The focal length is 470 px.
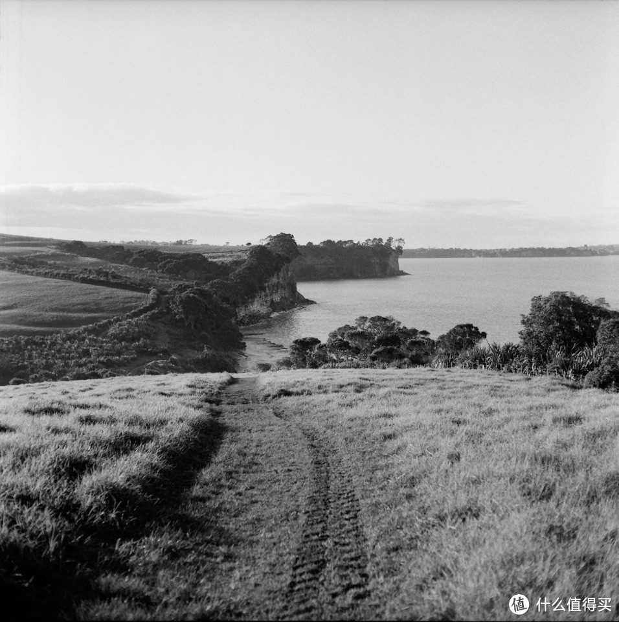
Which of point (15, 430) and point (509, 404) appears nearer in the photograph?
point (15, 430)

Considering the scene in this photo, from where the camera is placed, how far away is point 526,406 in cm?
1336

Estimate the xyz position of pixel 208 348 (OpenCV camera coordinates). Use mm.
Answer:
(-13438, 5055, 62062)

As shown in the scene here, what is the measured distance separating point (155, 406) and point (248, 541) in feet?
28.0

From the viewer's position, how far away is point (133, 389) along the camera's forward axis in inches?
758

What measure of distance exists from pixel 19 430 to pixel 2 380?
41.3 meters

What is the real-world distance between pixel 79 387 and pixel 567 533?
70.5 ft

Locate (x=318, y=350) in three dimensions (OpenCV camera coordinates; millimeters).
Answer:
(1000, 4480, 53188)

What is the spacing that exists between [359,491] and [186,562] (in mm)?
2930

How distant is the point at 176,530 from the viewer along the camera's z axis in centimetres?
571

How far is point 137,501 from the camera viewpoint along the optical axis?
6.33 metres

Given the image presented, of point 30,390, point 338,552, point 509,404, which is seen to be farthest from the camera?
point 30,390

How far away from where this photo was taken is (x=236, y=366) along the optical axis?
58.8 m

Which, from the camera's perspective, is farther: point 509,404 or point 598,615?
point 509,404

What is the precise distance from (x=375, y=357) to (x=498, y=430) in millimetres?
34937

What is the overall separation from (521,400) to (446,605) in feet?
40.9

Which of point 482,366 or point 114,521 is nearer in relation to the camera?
point 114,521

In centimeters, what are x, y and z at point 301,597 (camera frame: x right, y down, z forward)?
(-8, 266, 431)

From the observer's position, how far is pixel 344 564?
16.1ft

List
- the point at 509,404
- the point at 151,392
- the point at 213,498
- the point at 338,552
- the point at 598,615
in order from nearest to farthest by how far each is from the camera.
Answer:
the point at 598,615
the point at 338,552
the point at 213,498
the point at 509,404
the point at 151,392

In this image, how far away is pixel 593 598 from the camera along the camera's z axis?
4051 mm

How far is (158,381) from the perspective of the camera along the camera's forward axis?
22.8 metres

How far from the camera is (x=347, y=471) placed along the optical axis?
811 cm
